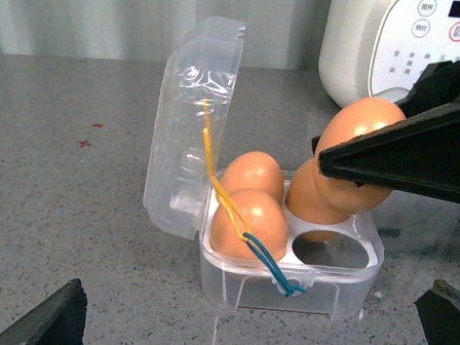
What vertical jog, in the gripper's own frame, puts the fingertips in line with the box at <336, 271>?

Down 0.060 m.

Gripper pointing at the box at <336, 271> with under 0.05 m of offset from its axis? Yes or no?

No.

